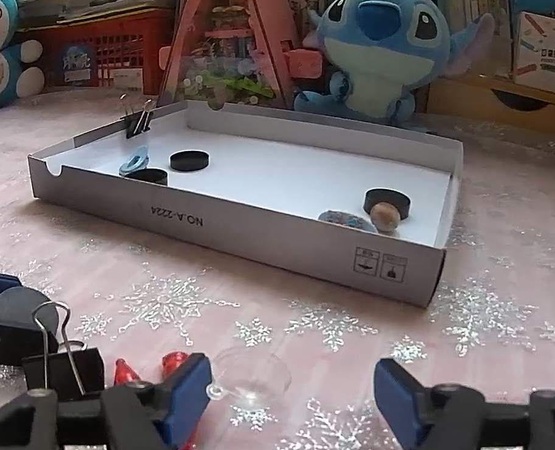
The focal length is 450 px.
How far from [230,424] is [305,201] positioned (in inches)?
8.08

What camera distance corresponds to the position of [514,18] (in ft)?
1.613

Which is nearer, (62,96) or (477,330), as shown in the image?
(477,330)

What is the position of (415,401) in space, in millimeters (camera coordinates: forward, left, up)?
(90, -30, -38)

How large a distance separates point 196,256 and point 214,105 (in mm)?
282

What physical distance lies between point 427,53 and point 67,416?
0.469 m

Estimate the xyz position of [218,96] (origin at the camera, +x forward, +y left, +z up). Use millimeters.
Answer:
(541, 73, 160)

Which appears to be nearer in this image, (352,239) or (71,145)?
(352,239)

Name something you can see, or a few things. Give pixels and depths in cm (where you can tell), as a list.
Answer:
- clear plastic dome (254, 372)
- binder clip (138, 117): 42.3 cm

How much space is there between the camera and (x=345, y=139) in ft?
1.449

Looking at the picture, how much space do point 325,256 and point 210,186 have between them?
5.85 inches

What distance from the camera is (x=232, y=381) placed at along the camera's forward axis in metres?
0.178

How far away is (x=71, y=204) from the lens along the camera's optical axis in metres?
0.305

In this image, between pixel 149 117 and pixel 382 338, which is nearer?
pixel 382 338

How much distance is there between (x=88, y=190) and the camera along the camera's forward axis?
292 mm

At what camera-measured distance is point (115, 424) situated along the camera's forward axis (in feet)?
0.240

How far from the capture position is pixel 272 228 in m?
0.244

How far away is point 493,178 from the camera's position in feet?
1.345
